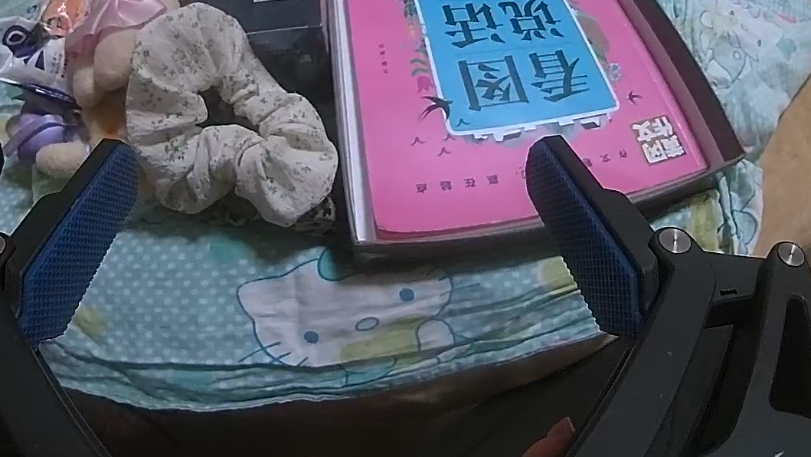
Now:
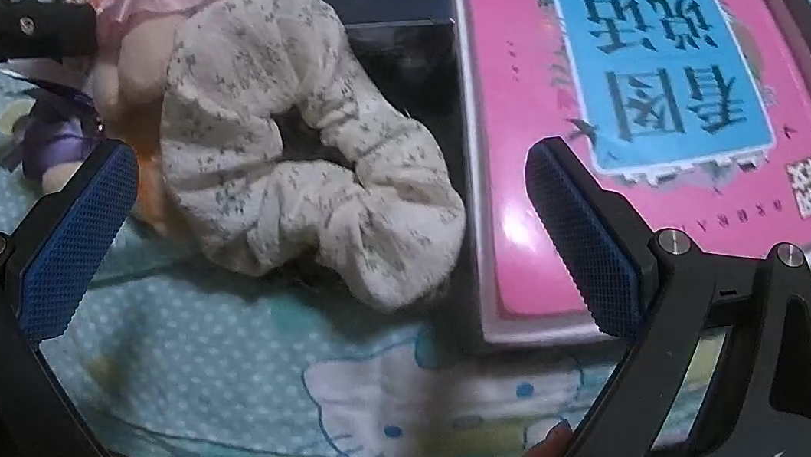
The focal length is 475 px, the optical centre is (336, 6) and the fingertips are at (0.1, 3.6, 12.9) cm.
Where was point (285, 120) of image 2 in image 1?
[208, 95]
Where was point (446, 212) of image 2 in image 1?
[324, 154]
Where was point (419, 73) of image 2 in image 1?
[308, 66]
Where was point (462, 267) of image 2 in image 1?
[340, 195]
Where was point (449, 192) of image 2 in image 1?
[325, 141]
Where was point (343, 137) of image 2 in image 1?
[249, 108]
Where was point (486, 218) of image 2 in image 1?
[363, 170]
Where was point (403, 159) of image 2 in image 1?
[290, 117]
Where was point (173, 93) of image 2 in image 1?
[135, 75]
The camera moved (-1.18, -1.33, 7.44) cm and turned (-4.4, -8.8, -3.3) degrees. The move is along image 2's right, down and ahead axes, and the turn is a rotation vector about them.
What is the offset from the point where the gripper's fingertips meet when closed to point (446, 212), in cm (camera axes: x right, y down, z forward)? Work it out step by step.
Match in image 1: (324, 154)
Lens distortion: too large to triangulate
Depth ≈ 13.5 cm
Right of the camera ≈ 3.4 cm
Down from the camera ≈ 6.4 cm
From the fingertips = (right, down, depth) - fingertips = (3.4, 6.4, 13.5) - (0.1, 3.6, 12.9) = (3.3, 2.8, 0.6) cm
Is that point where the fingertips would close? no
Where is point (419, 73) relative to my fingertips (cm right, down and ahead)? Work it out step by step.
Match in image 1: (308, 66)
Lens distortion: small
Without the rotation = (308, 66) rotated by (4.4, 8.8, 3.3) degrees = (379, 30)
Shift in y = 30 - 73 = -43 px
Pixels from centre = 30 - 6 = 24 px
Depth = (focal length * move down - pixels from centre * move ahead) / shift = (475 * (-1.33) - 24 * 7.44) / (-43) = (-631.75 - 178.56) / (-43) = -810.31 / (-43) = 18.8 cm
Right of the camera = (x - centre x) * depth / focal length = (419 - 336) * 18.8 / 475 = 3.3 cm
Down from the camera = (y - centre y) * depth / focal length = (73 - 6) * 18.8 / 475 = 2.7 cm
From the fingertips = (right, down, depth) - fingertips = (3.3, 2.7, 18.8) - (0.1, 3.6, 12.9) = (3.2, -0.9, 5.9) cm
Is that point where the fingertips would close? no
